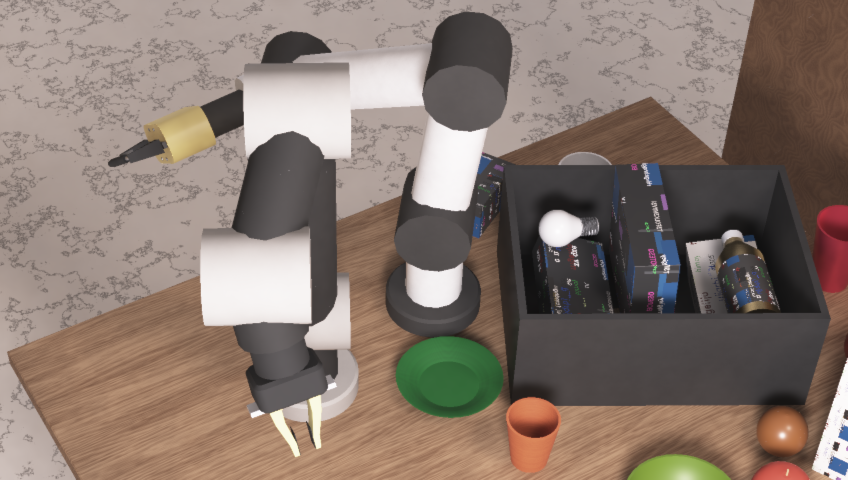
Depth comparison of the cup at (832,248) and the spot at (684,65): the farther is the spot at (684,65).
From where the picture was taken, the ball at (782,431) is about 1.99 m away.
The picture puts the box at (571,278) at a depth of 2.11 m.
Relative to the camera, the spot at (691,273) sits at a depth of 2.20 m.
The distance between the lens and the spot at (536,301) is 2.22 m.
